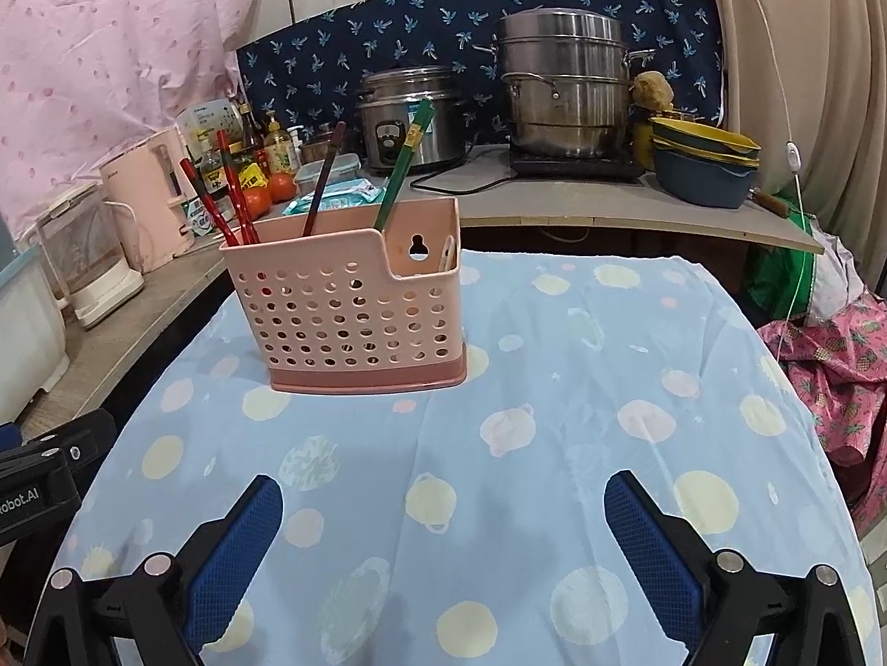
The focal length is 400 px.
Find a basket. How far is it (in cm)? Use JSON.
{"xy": [346, 308], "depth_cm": 29.5}
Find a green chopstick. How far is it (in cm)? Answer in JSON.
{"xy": [426, 109], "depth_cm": 24.7}
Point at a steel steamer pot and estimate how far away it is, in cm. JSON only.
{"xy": [565, 62], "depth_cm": 56.6}
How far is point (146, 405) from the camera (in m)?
0.36
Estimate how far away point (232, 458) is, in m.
0.30
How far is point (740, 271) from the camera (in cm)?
66.3
